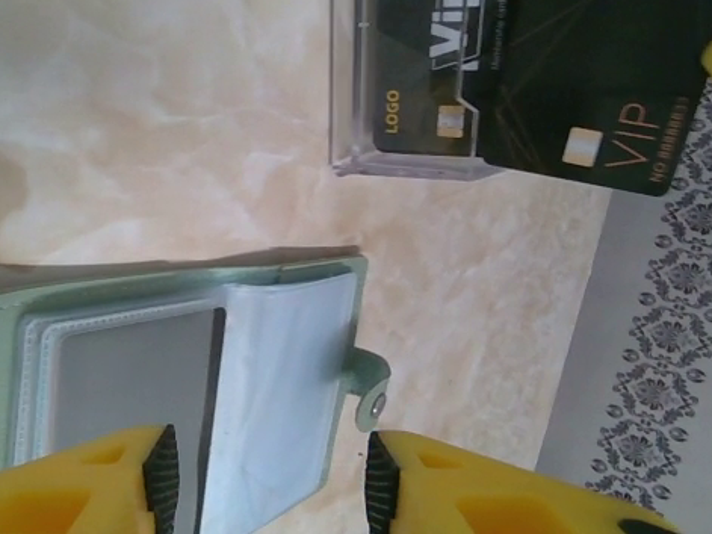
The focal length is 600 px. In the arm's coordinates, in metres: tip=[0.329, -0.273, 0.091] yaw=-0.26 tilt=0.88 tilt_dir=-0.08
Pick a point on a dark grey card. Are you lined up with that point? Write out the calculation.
Dark grey card: at (596, 40)
Going straight down, the gripper lands at: (55, 334)
Offset right in the picture ≈ 0.147 m
Offset up in the picture ≈ 0.063 m
Picture right, in the arm's axes = (cos(yaw), sin(yaw)) = (cos(-0.26), sin(-0.26)) = (0.966, -0.257)
Picture up, in the arm's axes = (-sin(yaw), cos(yaw)) = (0.257, 0.966)
Move = offset right × picture right + offset up × picture up = 0.147 × (0.966, -0.257) + 0.063 × (0.257, 0.966) = (0.158, 0.023) m
New position = tip + move = (0.329, -0.273) + (0.158, 0.023) = (0.487, -0.250) m
Length of the move = √(0.158² + 0.023²) = 0.160 m
Lined up (within 0.02 m)? 0.160 ≥ 0.02, so no
